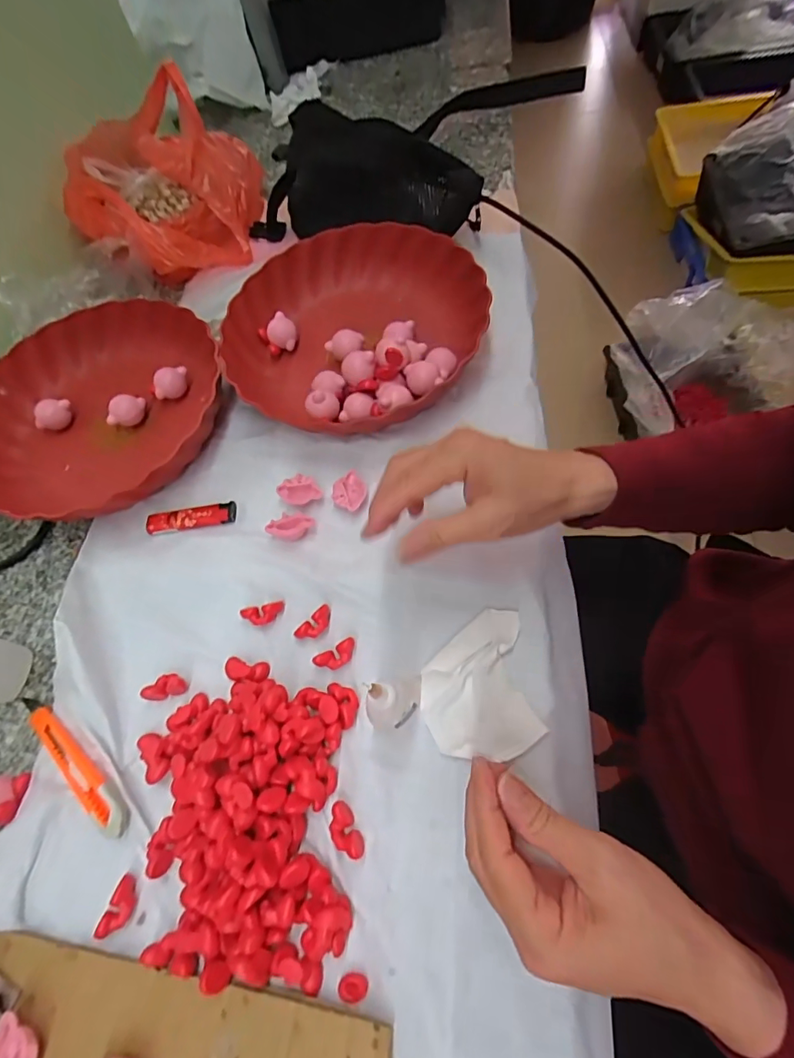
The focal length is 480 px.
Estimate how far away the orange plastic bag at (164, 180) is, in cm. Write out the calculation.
Edge pixels: (100, 121), (229, 266)
Real span ≈ 21.5 cm
Span in the image = √((229 − 100)² + (266 − 121)²) = 194 px
Depth = focal length × real span / span in the image = 480 × 21.5 / 194 = 53.2 cm
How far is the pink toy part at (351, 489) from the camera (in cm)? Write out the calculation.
Edge pixels: (339, 478), (360, 509)
Real span ≈ 3.1 cm
Span in the image = √((360 − 339)² + (509 − 478)²) = 37 px
Depth = focal length × real span / span in the image = 480 × 3.1 / 37 = 40.2 cm
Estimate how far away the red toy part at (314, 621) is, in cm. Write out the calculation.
Edge pixels: (296, 638), (329, 606)
Real span ≈ 3.4 cm
Span in the image = √((329 − 296)² + (638 − 606)²) = 46 px
Depth = focal length × real span / span in the image = 480 × 3.4 / 46 = 35.5 cm
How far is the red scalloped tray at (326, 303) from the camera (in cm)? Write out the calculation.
Edge pixels: (220, 330), (487, 330)
Real span ≈ 24.9 cm
Span in the image = 487 − 220 = 267 px
Depth = focal length × real span / span in the image = 480 × 24.9 / 267 = 44.8 cm
